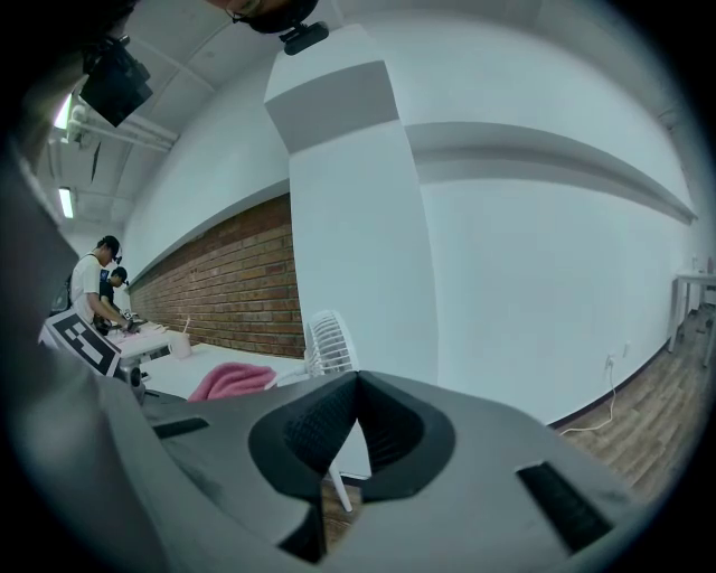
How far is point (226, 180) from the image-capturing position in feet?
2.153

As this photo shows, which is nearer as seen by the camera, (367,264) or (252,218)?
(367,264)

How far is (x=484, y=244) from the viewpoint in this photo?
51.7cm

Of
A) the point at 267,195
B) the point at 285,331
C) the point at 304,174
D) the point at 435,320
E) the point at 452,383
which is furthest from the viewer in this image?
the point at 285,331

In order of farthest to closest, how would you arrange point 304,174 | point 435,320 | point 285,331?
point 285,331 > point 304,174 > point 435,320

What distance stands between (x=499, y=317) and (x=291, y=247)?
90.7 cm

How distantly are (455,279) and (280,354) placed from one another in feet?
2.845

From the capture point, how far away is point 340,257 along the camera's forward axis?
0.473 meters

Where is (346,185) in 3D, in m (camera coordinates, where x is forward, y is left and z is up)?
(0.454, 0.028, 0.298)

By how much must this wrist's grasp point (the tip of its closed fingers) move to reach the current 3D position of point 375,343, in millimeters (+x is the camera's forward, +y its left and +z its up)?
(353, -62, -107)

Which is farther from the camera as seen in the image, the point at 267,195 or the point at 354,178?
the point at 267,195

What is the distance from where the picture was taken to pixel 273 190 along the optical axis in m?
0.629

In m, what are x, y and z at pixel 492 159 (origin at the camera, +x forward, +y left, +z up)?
(0.472, -0.554, 0.513)

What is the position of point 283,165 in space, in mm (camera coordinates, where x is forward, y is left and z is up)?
(563, 290, 488)

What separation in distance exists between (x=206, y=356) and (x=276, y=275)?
1.535ft

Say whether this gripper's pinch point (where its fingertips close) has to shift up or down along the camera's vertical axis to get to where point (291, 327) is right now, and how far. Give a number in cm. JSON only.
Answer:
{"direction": "down", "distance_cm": 14.2}

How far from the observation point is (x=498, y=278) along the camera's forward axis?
51.0cm

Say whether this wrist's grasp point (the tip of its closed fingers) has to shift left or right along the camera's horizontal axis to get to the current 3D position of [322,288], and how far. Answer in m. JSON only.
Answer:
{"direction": "left", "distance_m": 0.091}

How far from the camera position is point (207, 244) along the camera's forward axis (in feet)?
2.953

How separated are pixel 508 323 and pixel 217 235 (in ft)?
5.128

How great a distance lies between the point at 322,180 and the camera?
472 mm

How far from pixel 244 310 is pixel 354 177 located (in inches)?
33.81

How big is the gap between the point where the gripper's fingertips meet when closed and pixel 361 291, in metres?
0.358

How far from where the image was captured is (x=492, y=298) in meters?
0.519

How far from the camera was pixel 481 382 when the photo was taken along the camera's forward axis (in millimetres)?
536

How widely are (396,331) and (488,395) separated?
1.858 ft

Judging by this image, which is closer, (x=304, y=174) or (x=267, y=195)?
(x=304, y=174)
